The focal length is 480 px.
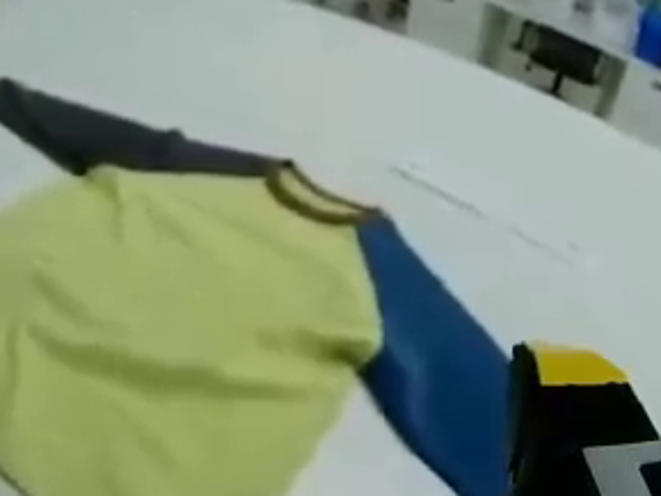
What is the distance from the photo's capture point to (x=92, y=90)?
0.606 m

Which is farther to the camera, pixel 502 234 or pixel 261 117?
pixel 261 117

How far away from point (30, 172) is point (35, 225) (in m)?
0.096

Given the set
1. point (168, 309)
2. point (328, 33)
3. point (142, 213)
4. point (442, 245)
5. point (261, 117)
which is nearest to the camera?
point (168, 309)

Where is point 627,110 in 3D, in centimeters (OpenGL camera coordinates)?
(146.7, 54.6, -196.4)

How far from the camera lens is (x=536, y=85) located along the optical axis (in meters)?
3.045

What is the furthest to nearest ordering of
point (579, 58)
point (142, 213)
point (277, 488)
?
point (579, 58)
point (142, 213)
point (277, 488)

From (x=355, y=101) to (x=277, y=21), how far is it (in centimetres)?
43.2

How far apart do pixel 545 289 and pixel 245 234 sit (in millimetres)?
320

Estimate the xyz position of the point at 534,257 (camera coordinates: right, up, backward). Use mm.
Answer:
(235, -20, -528)

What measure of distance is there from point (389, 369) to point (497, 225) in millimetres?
277

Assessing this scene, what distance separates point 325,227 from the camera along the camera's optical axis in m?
0.489

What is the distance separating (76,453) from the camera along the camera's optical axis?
25.6 cm

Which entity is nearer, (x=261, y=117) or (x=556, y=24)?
(x=261, y=117)

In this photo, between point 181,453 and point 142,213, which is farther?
point 142,213

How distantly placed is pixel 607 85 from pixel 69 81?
2.741m

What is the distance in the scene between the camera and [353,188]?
0.558 metres

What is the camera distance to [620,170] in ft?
2.539

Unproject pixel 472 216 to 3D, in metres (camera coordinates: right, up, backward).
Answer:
(0.171, 0.032, -0.567)

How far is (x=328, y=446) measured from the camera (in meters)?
0.313

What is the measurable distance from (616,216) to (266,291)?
1.787 feet

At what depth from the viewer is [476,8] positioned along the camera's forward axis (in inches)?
84.04

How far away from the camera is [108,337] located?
12.67 inches
